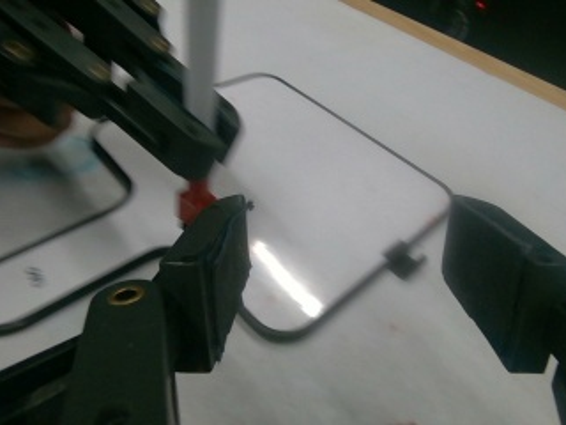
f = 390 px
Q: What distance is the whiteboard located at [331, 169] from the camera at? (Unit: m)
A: Approx. 0.257 m.
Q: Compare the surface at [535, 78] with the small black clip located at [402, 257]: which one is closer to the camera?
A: The small black clip located at [402, 257].
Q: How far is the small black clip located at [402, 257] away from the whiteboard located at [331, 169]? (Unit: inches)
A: Approx. 3.2 in.
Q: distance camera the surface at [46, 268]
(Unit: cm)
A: Approx. 19.2 cm.
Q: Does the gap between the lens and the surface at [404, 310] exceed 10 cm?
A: Yes.
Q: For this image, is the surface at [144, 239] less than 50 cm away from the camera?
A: Yes.
